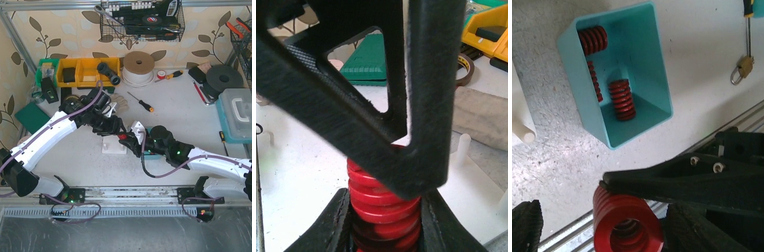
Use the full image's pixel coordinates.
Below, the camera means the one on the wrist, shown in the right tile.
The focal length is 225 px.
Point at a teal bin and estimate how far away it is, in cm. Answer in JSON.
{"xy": [578, 81], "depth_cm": 25.9}
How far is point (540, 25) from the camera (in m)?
0.263
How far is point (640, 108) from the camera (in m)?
0.332
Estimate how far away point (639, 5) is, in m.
0.243
